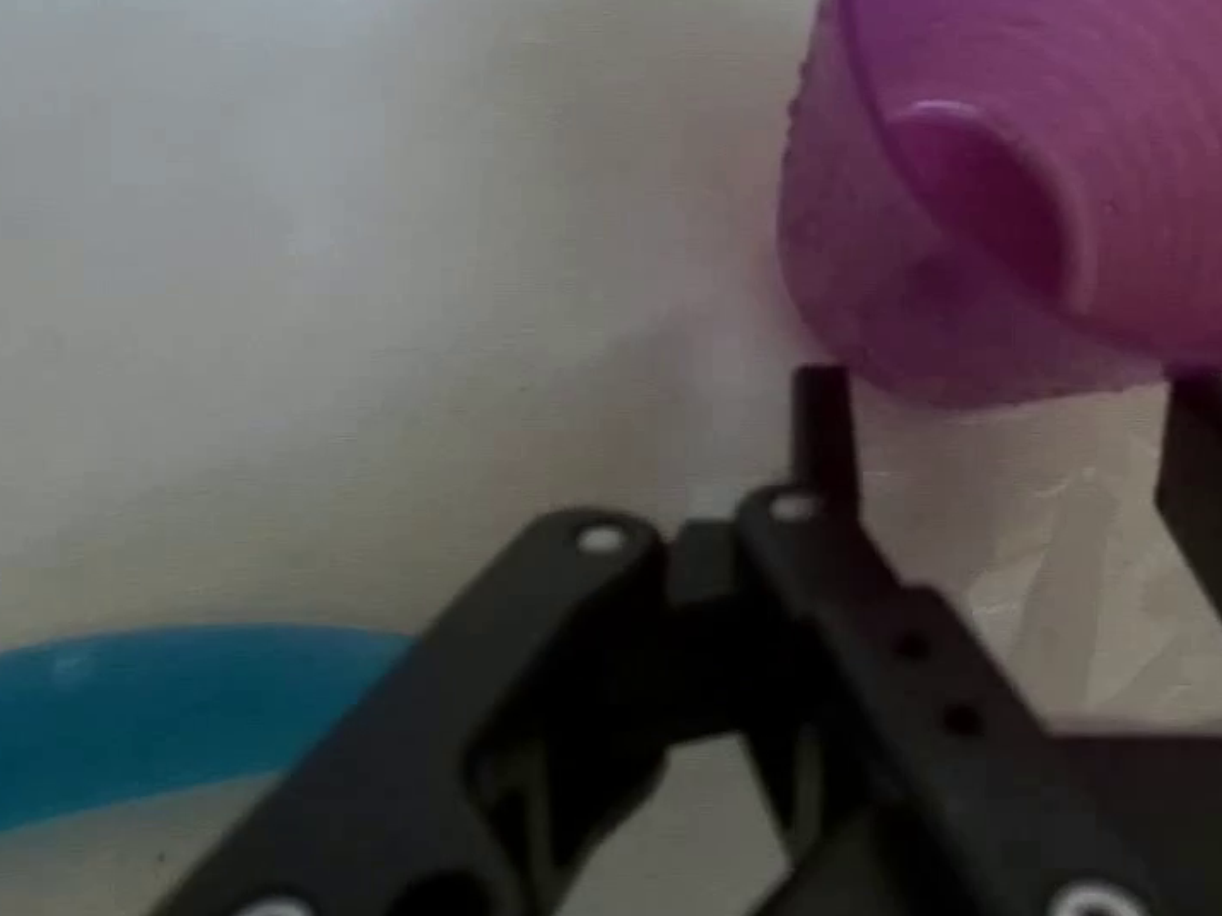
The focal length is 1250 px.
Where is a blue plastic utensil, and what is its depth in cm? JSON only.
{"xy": [79, 723], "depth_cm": 16.7}
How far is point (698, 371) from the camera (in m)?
0.199
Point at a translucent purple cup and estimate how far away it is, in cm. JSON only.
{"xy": [1144, 113], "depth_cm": 18.7}
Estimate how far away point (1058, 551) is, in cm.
20.6
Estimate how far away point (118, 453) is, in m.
0.177
